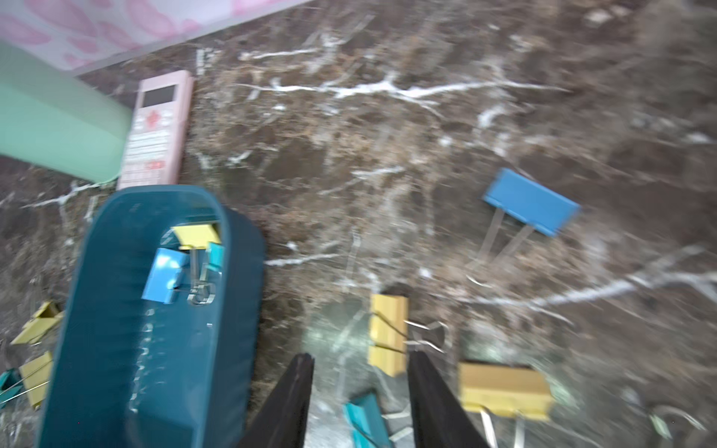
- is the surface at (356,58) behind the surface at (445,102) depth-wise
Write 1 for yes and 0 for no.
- 1
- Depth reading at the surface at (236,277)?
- Approximately 0.192 meters.
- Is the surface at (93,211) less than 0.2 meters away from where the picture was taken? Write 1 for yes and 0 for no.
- 0
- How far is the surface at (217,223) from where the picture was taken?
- The camera is 0.256 meters from the surface at (217,223).
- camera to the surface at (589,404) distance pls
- Approximately 0.162 meters.
